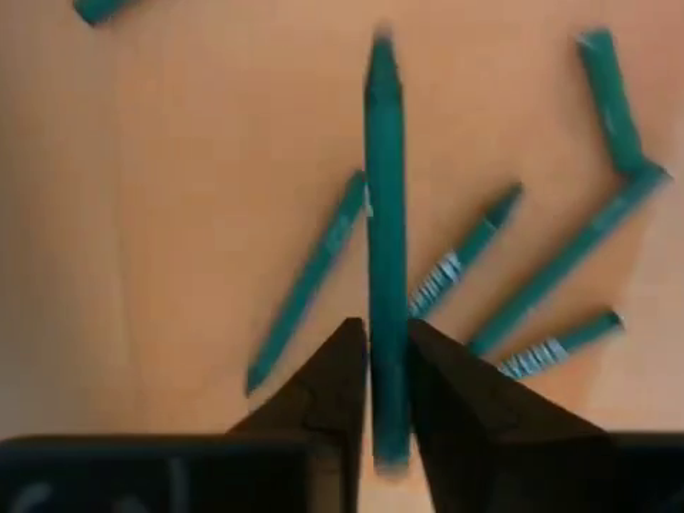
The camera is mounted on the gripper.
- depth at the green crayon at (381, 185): 8.9 cm.
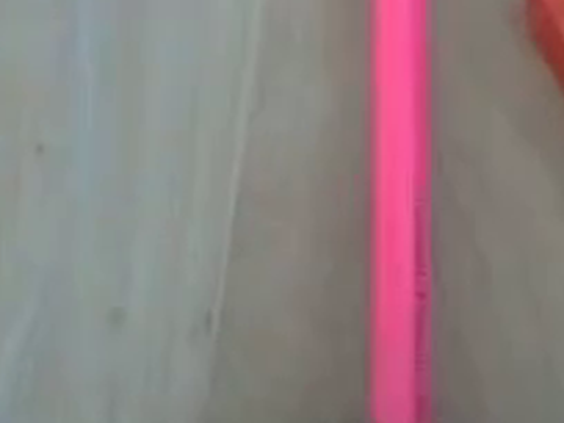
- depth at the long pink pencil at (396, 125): 9.4 cm.
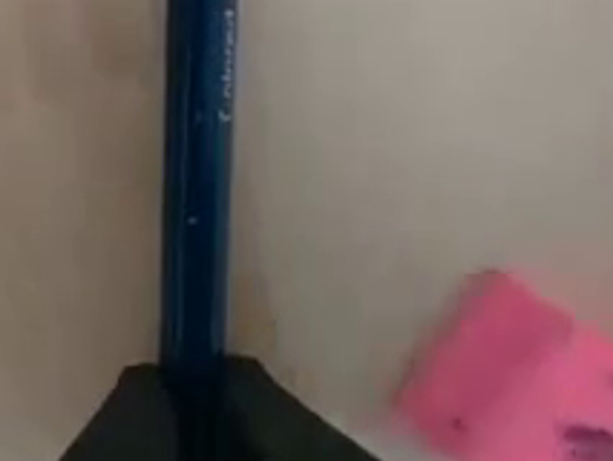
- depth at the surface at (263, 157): 9.2 cm.
